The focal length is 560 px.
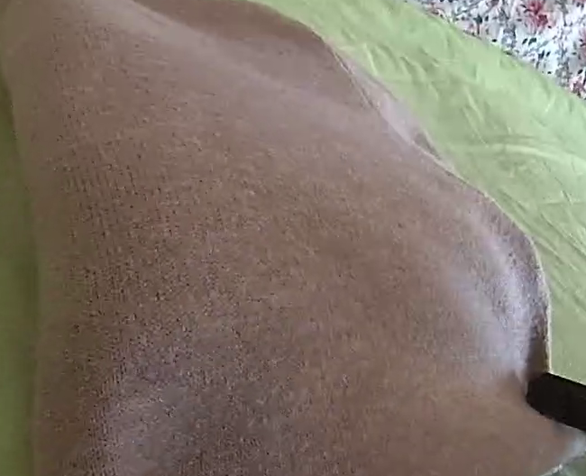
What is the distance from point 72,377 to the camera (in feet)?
0.356

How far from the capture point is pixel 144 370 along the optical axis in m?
0.115

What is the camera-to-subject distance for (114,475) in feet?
0.337

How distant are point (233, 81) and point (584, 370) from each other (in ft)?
0.838

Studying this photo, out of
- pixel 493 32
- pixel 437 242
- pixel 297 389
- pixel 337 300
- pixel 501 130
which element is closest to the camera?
pixel 297 389

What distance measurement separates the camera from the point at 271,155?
0.175m

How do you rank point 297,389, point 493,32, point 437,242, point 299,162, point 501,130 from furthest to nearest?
point 493,32 → point 501,130 → point 437,242 → point 299,162 → point 297,389

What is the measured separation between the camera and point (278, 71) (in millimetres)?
249

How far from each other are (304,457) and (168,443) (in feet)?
0.118

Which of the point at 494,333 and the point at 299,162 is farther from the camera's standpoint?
the point at 494,333

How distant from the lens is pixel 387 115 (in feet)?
0.933

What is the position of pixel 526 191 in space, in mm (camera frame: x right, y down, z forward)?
(212, -53, 481)

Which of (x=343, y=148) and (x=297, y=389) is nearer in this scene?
(x=297, y=389)

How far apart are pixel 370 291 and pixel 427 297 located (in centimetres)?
2.8

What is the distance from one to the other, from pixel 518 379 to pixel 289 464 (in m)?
0.128

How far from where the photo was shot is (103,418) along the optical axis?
106 millimetres

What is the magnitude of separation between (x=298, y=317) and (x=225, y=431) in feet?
0.121

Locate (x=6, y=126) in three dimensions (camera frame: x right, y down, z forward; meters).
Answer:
(-0.115, -0.053, 0.209)

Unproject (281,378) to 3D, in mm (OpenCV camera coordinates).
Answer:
(-3, 34, 133)

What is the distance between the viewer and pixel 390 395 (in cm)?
15.3

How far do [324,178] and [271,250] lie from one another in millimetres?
44

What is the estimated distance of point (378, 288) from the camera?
16.8cm

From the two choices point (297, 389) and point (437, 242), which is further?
point (437, 242)
